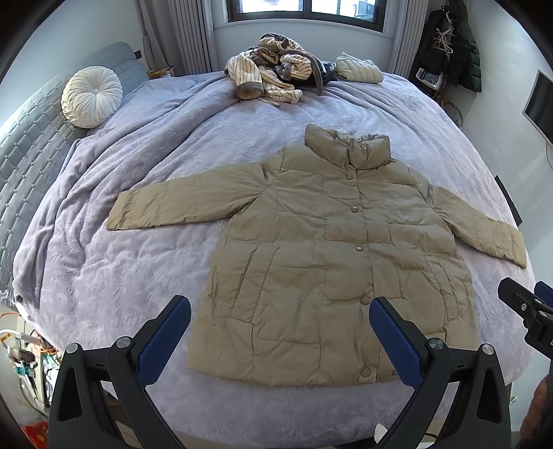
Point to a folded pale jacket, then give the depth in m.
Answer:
(359, 66), 0.812 m

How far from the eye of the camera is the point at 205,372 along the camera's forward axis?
28.0 centimetres

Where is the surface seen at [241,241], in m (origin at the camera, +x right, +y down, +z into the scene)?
(-0.068, 0.013, 0.394)

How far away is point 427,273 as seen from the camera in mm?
329

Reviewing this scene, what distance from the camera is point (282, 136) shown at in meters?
0.597

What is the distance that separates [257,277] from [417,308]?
0.282 m

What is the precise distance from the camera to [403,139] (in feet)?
1.964

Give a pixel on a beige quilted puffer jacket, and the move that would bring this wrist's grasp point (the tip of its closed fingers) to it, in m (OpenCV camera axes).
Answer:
[311,242], offset (0.061, -0.021, 0.254)

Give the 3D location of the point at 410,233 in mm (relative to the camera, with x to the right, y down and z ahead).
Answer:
(276, -2, 384)

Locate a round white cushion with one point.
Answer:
(91, 95)

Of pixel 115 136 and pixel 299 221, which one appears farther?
pixel 115 136

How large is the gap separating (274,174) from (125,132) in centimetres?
64.4

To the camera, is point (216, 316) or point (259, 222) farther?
point (259, 222)

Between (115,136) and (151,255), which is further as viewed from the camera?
(115,136)

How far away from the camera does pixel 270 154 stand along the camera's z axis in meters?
0.511

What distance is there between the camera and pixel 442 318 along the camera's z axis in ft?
0.892

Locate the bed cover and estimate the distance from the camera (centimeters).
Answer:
(138,242), 42.5 centimeters

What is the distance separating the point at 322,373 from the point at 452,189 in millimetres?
620

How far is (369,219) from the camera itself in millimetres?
415

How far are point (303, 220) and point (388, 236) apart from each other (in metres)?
0.178

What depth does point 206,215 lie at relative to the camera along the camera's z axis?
438 millimetres
